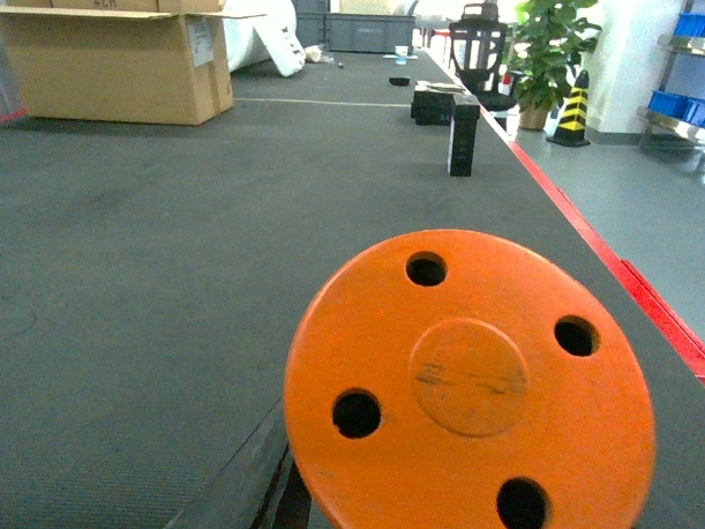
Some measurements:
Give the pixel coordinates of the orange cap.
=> (471,388)
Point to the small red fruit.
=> I don't see a small red fruit.
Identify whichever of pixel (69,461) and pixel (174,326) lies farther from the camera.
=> Pixel (174,326) is deeper.
